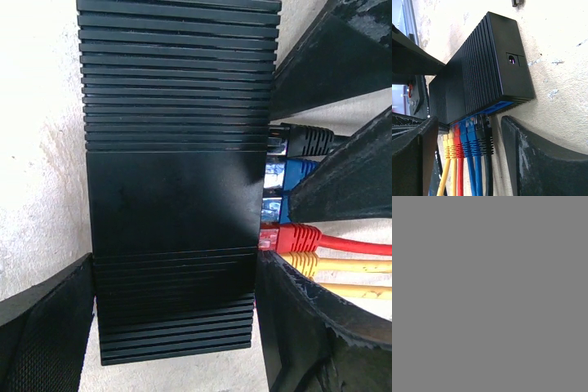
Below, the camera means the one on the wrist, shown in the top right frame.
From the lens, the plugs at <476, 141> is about 15.4 centimeters away.
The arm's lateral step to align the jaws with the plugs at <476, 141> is 0.5 centimeters right.
